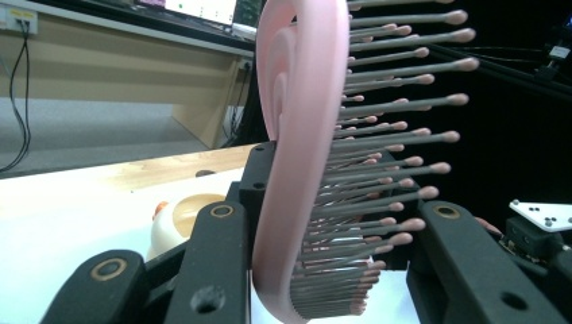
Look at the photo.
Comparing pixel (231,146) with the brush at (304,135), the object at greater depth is pixel (231,146).
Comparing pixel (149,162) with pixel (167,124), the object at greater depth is pixel (167,124).
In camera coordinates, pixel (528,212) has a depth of 32.1 cm.
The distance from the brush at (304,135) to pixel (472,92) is 120.1 cm.
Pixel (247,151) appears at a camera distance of 66.1 cm.
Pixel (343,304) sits 9.0 cm from the camera.
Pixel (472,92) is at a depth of 103.1 cm.
